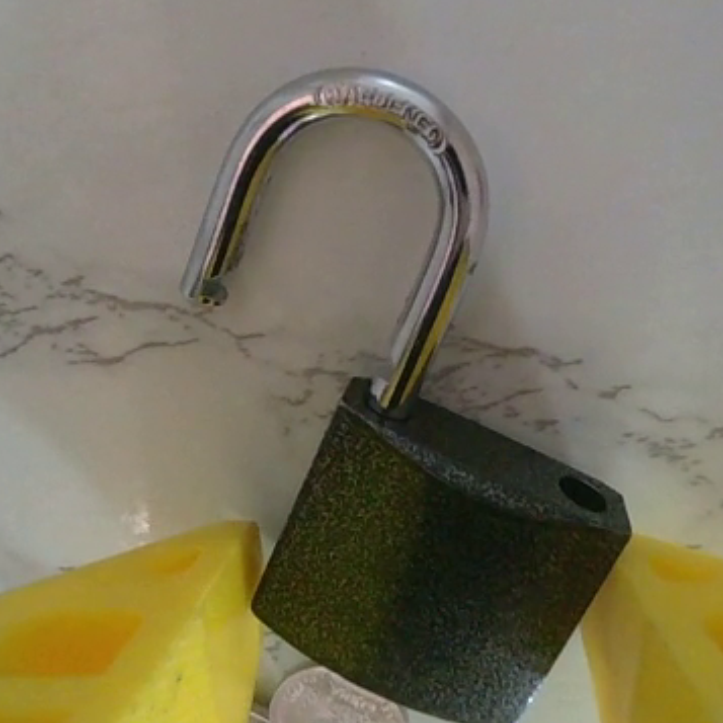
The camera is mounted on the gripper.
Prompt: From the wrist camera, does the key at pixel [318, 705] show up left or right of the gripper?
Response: Left.

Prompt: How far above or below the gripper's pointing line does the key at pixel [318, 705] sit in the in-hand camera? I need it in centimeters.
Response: Down: 2.1cm.

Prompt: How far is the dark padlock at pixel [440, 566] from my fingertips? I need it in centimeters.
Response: Approx. 1.4cm.

